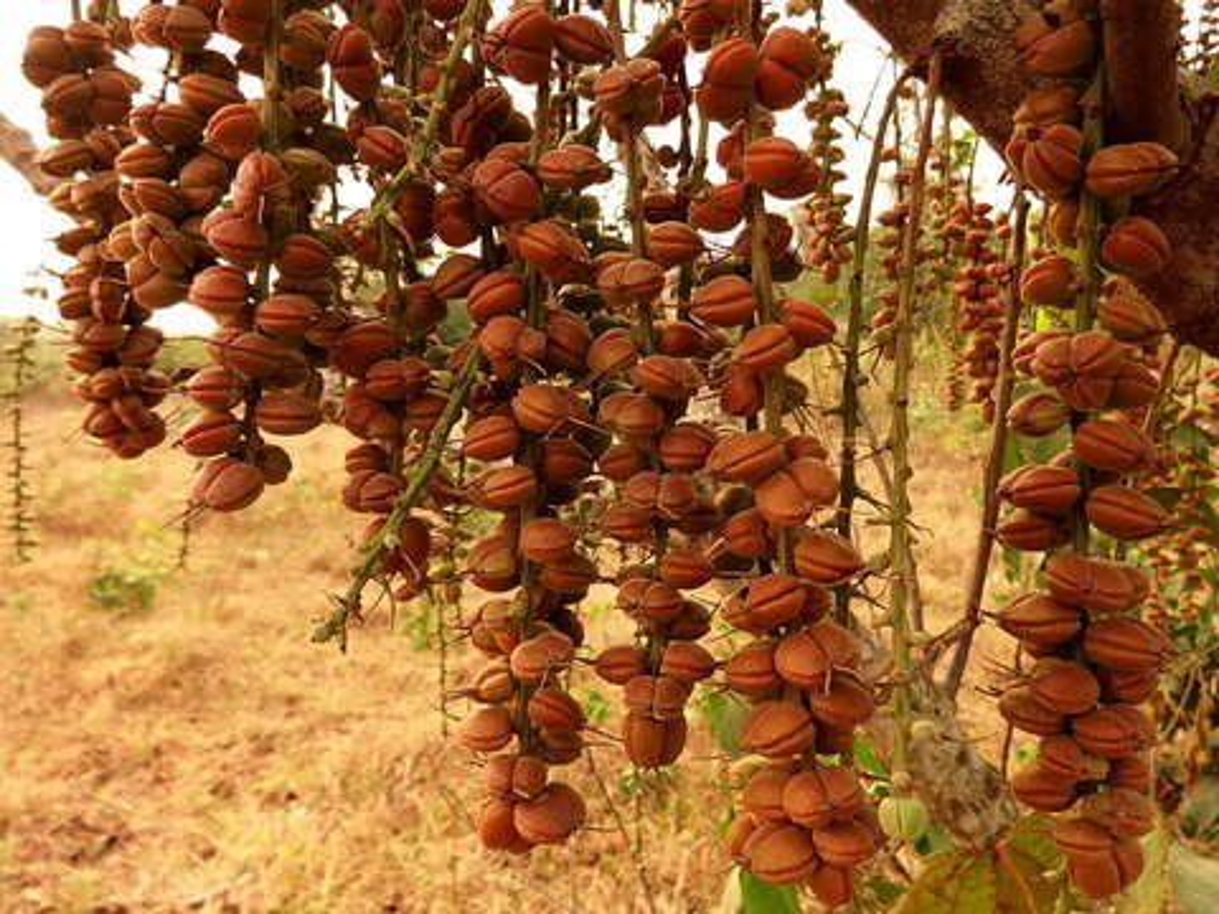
Measured along its longest side, the green stem at (x=900, y=435) is about 20.1 cm.
Seen from the camera, the green stem at (x=900, y=435) lies at a depth of 51.2 cm.
The estimated width of the hanging fruit bunch at (x=92, y=245) is 4.3 cm.
